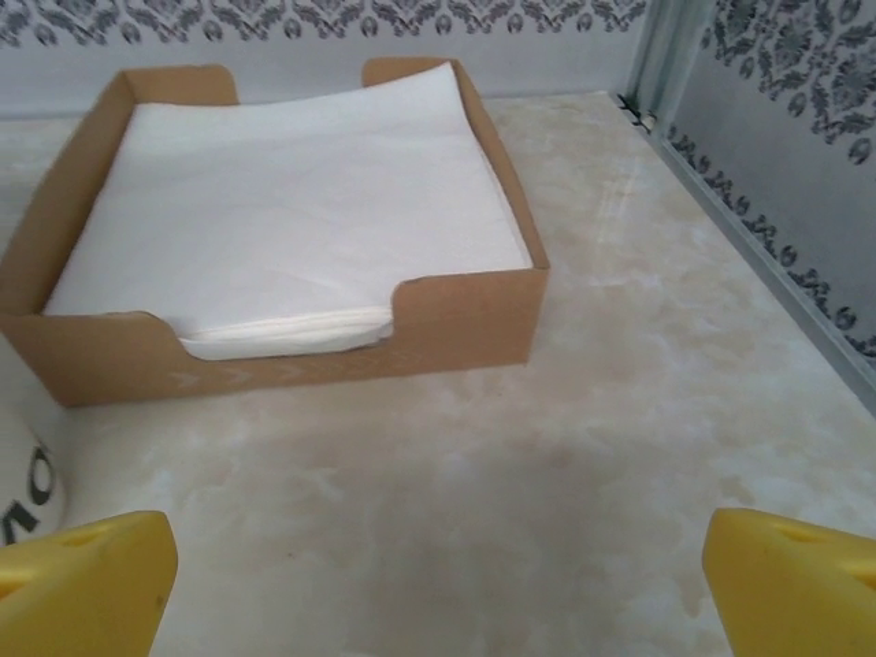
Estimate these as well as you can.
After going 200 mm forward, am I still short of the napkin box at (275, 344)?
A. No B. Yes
A
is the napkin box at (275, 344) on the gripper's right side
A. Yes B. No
B
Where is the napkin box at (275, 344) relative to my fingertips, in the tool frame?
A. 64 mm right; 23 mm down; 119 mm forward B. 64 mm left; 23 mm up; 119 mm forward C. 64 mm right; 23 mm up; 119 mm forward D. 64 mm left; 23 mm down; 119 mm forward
D
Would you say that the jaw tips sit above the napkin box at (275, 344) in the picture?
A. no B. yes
A
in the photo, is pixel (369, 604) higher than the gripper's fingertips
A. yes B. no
B
